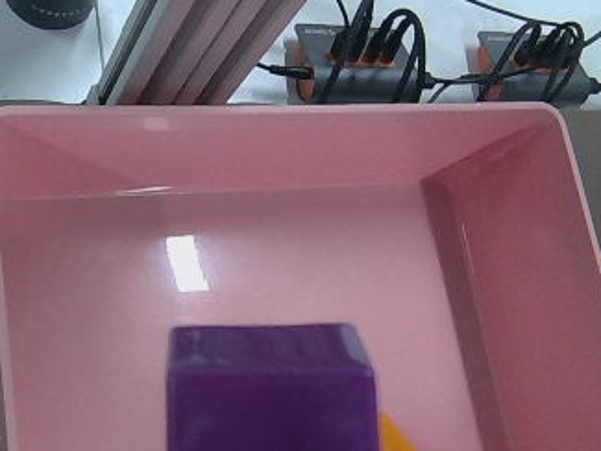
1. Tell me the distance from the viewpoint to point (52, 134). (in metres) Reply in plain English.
From where the picture was taken, point (52, 134) is about 0.392 metres away.
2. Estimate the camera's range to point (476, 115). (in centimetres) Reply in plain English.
The camera is separated from point (476, 115) by 49.1 centimetres.
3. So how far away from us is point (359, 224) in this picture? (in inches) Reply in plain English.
The z-distance from the camera to point (359, 224) is 21.6 inches.
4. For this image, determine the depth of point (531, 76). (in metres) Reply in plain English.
From the viewpoint of this photo, point (531, 76) is 0.745 metres away.
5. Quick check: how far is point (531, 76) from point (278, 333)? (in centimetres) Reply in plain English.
The actual distance between point (531, 76) and point (278, 333) is close to 65.6 centimetres.
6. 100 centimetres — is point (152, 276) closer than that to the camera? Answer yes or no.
Yes
